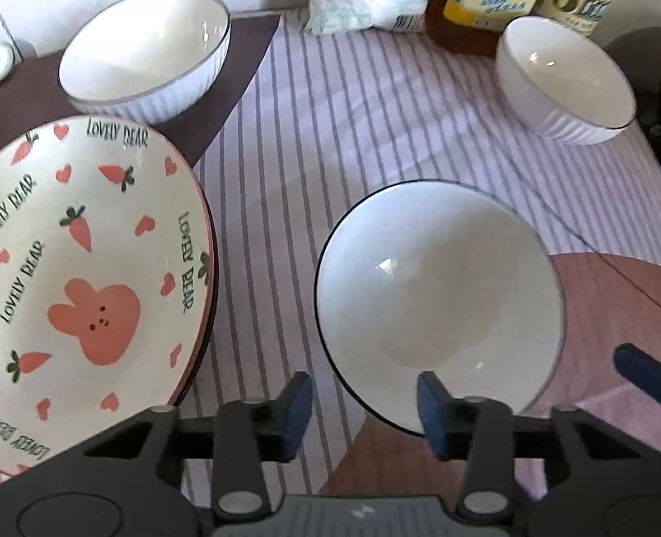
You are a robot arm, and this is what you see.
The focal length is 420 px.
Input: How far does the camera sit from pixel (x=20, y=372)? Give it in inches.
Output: 7.2 inches
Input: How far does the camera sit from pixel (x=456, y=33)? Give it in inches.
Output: 11.7 inches
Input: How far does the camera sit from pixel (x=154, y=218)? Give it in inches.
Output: 8.3 inches
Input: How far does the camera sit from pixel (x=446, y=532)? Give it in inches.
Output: 2.0 inches
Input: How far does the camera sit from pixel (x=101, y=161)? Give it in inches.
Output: 8.5 inches
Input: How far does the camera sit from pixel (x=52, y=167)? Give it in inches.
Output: 8.4 inches
